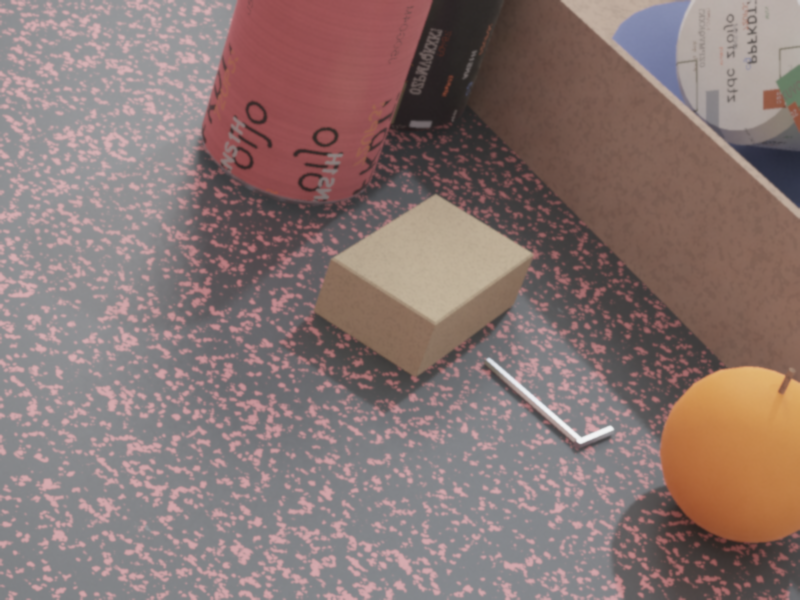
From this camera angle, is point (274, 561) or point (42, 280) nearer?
point (274, 561)

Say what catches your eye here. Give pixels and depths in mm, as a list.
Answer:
- box [422,284]: 804 mm

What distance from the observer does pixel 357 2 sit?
2.676 ft

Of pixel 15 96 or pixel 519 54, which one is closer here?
pixel 15 96

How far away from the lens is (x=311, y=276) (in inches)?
32.87

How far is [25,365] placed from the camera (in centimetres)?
74.0

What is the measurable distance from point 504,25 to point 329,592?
0.347 m

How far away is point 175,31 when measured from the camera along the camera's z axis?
37.73 inches

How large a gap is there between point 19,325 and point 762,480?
0.871ft

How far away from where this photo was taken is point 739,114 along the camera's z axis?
0.960 meters

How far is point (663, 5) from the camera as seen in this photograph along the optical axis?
1077 millimetres

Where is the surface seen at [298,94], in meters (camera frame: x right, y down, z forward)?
(-0.040, -0.080, 0.839)

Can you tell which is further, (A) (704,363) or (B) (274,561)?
(A) (704,363)

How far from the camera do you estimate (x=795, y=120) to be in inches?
36.12

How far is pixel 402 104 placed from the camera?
931 millimetres

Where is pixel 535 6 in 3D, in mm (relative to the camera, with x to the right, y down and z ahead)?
(59, -128, 937)

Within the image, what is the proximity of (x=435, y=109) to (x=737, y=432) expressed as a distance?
25.5cm

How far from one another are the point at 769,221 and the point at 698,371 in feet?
0.222
